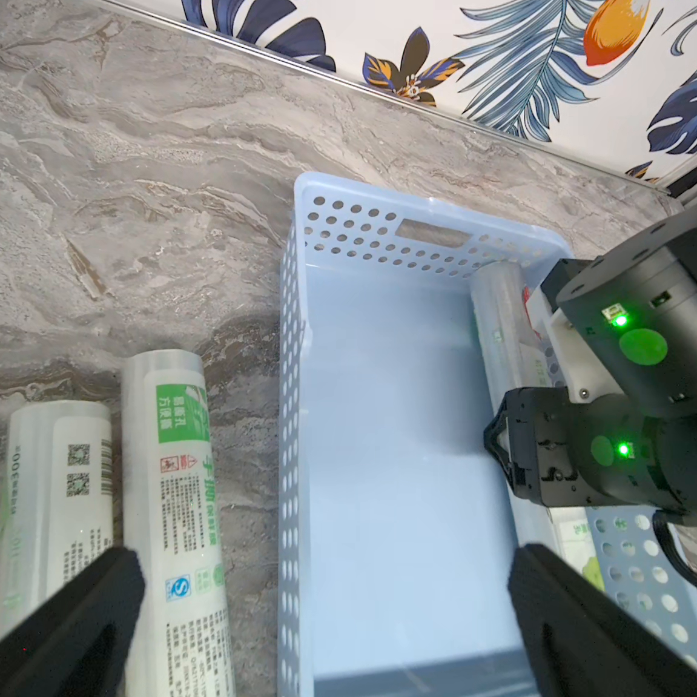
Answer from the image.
Input: how far ahead along the gripper direction is the light blue basket located at (384,439)
Give it in centimeters. Reply in plain English.
Output: In the pointing direction, the distance still to close between the jaws and the light blue basket located at (384,439) is 18.4 cm.
Input: Is the light blue basket located at (384,439) to the gripper's left or to its right? Reply in plain English.
Output: Compared with the jaws, the light blue basket located at (384,439) is off to the right.
